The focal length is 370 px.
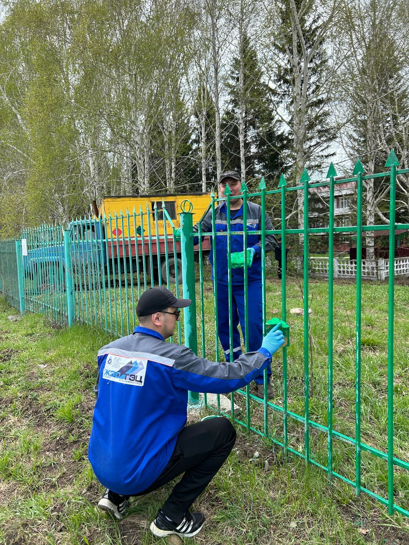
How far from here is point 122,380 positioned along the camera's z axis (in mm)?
1868

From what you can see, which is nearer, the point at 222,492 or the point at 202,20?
the point at 222,492

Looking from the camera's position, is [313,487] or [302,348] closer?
[313,487]

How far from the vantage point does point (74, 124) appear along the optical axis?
50.1 feet

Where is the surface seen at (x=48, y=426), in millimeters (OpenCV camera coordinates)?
(-1376, 1364, 3229)

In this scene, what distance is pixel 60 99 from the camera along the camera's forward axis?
14.7 meters

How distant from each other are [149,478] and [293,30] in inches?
547

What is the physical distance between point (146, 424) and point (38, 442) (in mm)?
1683

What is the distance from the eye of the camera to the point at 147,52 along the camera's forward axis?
1334 centimetres

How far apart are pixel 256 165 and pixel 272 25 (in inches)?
339

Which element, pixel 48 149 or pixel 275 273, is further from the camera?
pixel 48 149

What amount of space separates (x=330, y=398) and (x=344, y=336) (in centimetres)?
300

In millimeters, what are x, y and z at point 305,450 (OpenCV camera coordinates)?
(622, 1100, 2260)

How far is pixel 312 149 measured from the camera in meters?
13.0

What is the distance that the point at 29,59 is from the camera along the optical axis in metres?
18.1

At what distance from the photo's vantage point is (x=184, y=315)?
121 inches

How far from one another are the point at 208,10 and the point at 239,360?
52.1ft

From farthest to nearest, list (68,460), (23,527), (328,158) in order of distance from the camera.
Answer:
(328,158), (68,460), (23,527)

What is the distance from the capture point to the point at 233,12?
45.5 ft

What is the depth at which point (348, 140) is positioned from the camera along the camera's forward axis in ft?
51.8

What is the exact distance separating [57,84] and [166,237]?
49.2ft

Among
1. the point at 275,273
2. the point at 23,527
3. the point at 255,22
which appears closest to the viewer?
the point at 23,527

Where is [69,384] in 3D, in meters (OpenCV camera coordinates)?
(-1.42, 1.18, 3.85)
